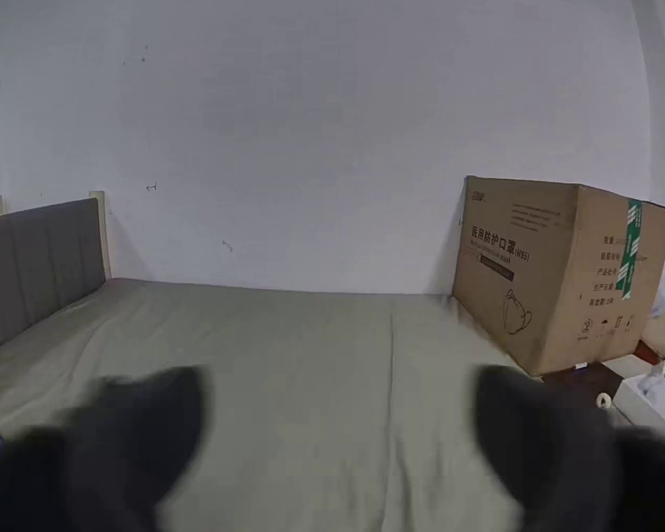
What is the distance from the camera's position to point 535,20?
831 mm

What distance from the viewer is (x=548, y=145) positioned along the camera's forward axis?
3.304ft

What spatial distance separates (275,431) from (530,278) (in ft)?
2.36

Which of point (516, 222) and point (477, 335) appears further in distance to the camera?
point (477, 335)

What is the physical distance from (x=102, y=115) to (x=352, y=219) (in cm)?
117.2

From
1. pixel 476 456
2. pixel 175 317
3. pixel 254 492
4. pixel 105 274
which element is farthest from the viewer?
pixel 105 274

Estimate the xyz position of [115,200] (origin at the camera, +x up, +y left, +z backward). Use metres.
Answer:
(0.257, 0.923, -1.044)

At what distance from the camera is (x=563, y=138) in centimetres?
98.9

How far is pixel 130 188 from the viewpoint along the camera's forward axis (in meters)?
1.03

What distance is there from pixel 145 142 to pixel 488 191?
1312mm

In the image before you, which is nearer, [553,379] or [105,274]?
[553,379]

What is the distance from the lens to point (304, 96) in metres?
0.96

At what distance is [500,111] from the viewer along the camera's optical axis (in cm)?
97.8

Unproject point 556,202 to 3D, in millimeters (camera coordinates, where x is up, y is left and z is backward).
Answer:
(143, -547, -590)

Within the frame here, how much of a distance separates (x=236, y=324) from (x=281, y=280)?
334mm

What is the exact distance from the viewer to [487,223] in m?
0.94

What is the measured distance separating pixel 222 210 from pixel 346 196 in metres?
0.47

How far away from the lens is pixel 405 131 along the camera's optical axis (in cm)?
101.2

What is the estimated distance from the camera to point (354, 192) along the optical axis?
1.07m

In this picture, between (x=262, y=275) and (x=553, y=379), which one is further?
(x=262, y=275)

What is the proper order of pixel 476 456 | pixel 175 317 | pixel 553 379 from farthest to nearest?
1. pixel 175 317
2. pixel 553 379
3. pixel 476 456

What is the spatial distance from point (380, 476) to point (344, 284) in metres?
0.82

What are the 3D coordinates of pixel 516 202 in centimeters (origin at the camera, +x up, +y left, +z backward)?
(17.9, -54.4, -76.9)
